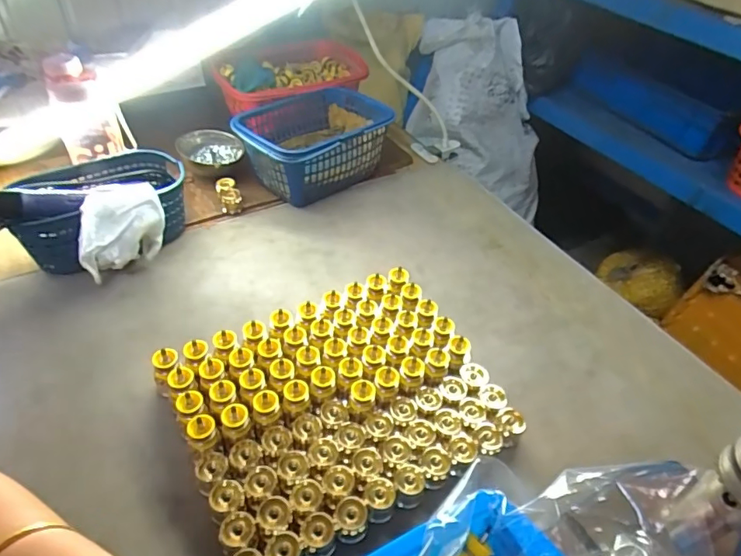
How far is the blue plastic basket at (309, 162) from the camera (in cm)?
86.3
